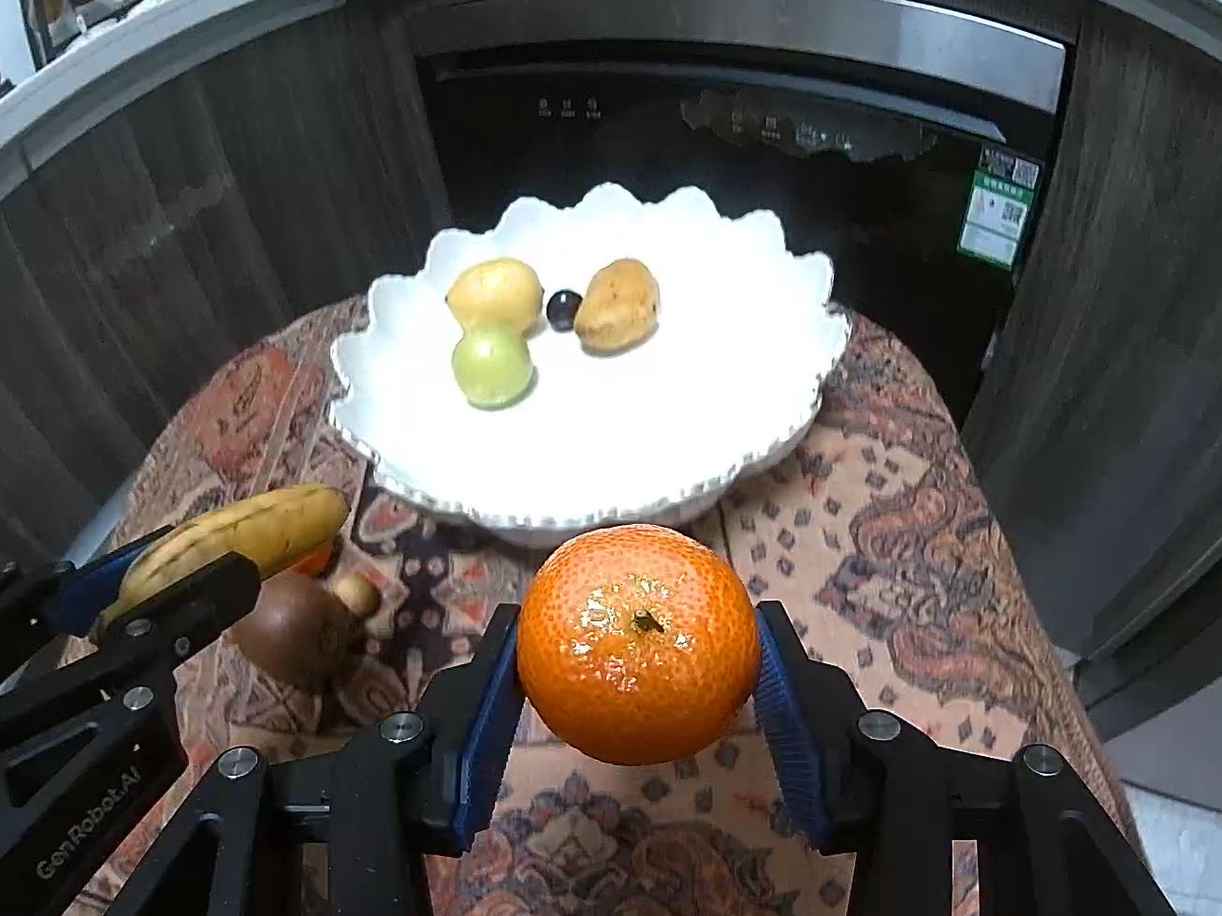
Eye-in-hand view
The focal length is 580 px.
Side to side, the width of the orange located at 636,641 is about 0.043 meters.
Between the white scalloped plate located at 652,430 and the orange located at 636,641, the greater distance from the camera belongs to the white scalloped plate.
